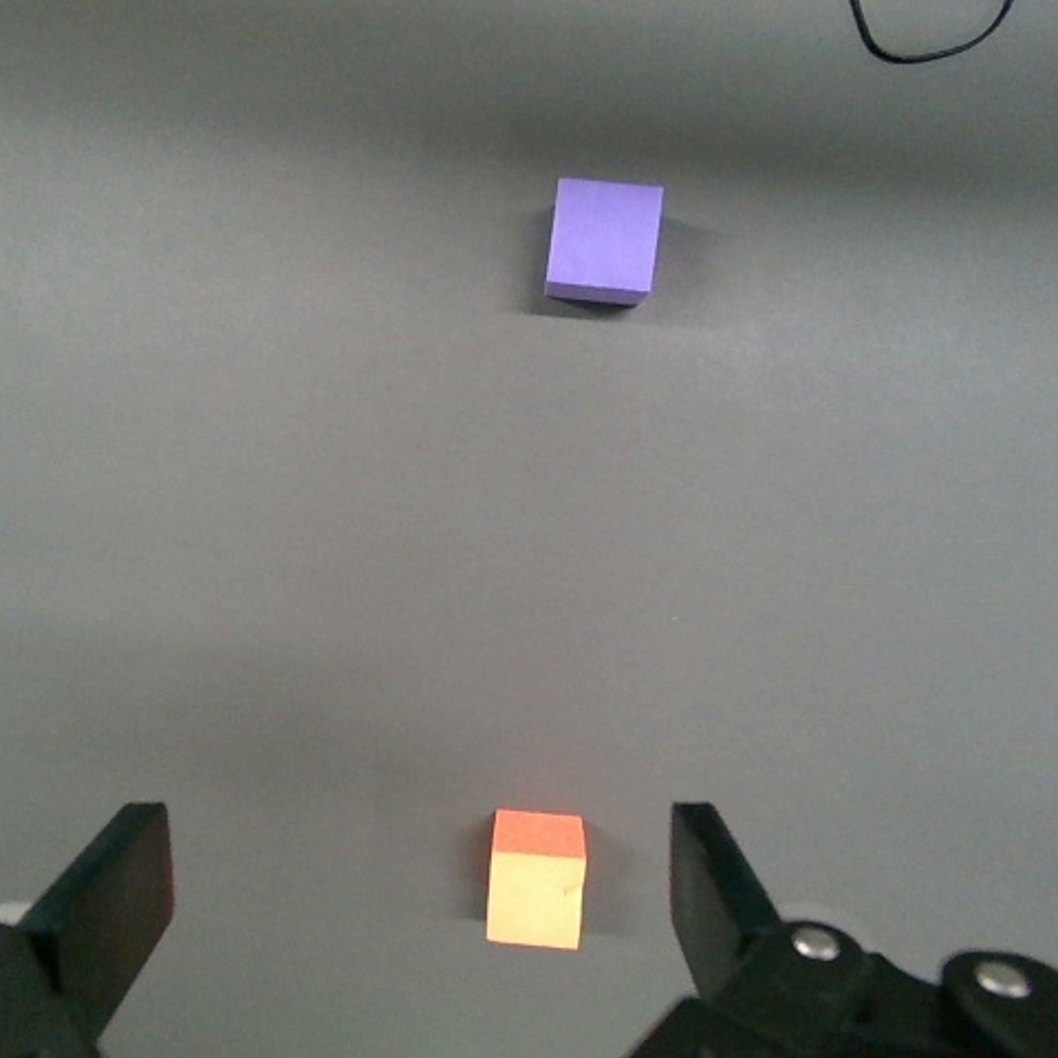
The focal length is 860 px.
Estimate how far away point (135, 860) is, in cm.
13.8
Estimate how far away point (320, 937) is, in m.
0.63
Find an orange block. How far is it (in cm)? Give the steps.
Pixel: (536, 873)
Edge pixels: (531, 947), (541, 813)
Size in the image = sqrt((541 - 531)**2 + (947 - 813)**2) = 134 px
True size ~ 8.5 cm
Distance = focal length * true size / size in the image = 860 * 8.5 / 134 = 54.6 cm
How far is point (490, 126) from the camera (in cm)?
55.1
